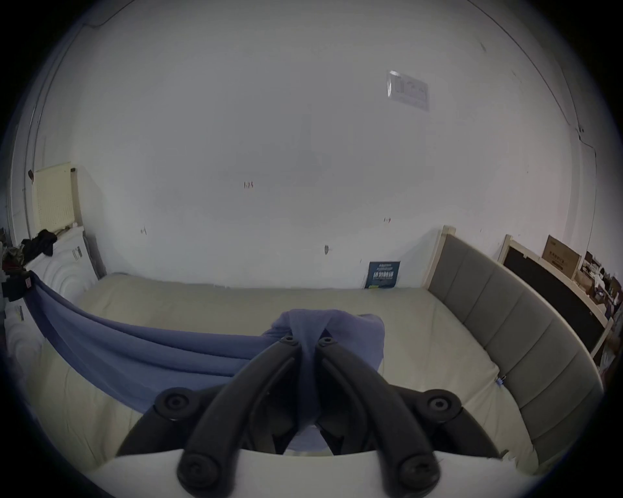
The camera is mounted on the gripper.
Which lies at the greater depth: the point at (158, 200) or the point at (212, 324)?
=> point at (158, 200)
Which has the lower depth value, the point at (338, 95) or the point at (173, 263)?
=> point at (338, 95)
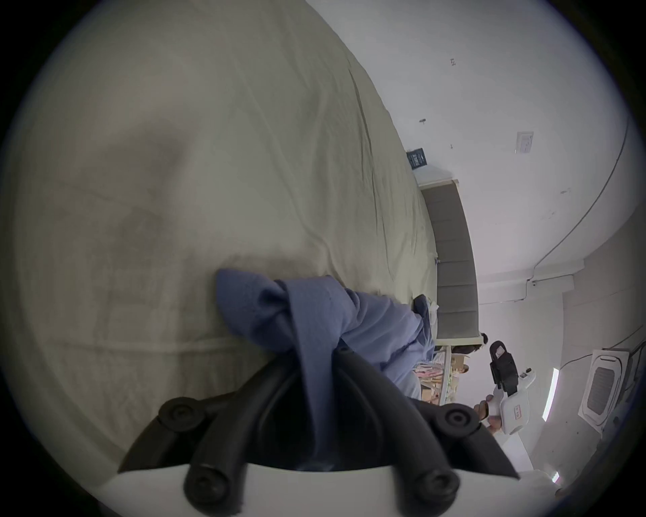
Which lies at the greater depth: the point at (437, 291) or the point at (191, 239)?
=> point at (437, 291)
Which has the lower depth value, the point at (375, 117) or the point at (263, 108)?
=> point at (263, 108)
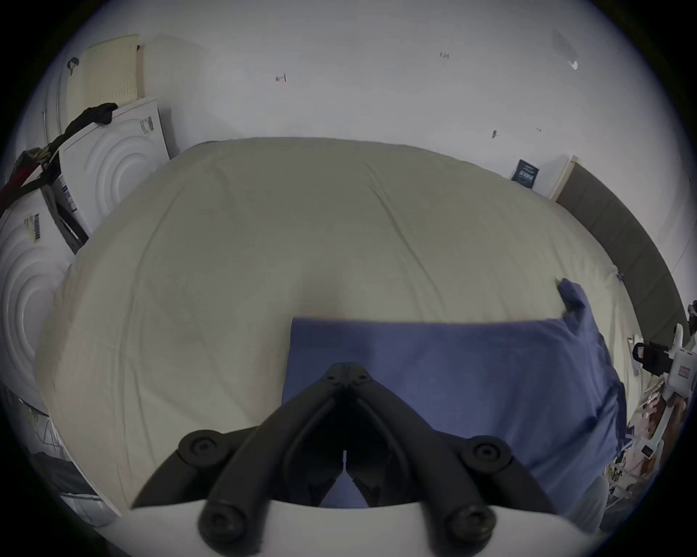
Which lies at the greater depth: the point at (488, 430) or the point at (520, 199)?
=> point at (520, 199)
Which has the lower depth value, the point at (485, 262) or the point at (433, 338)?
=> point at (433, 338)
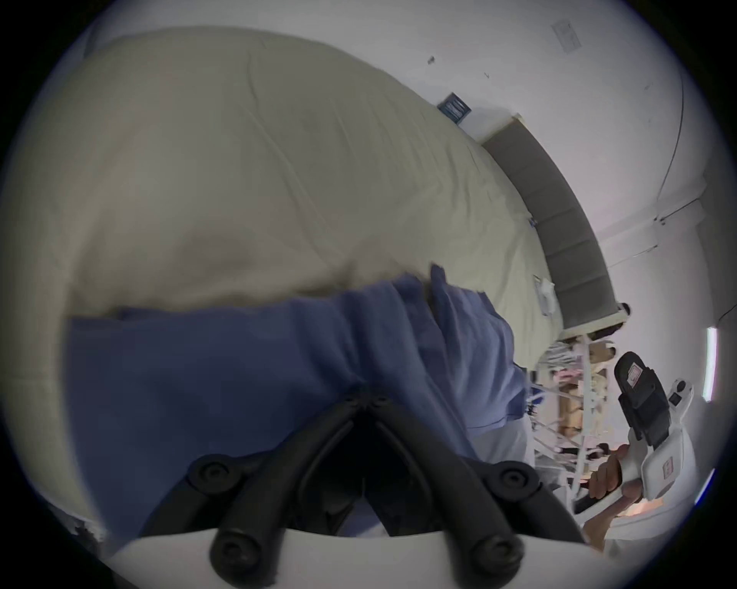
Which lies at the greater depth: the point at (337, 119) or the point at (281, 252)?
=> point at (337, 119)
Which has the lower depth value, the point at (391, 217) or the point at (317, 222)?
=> point at (317, 222)
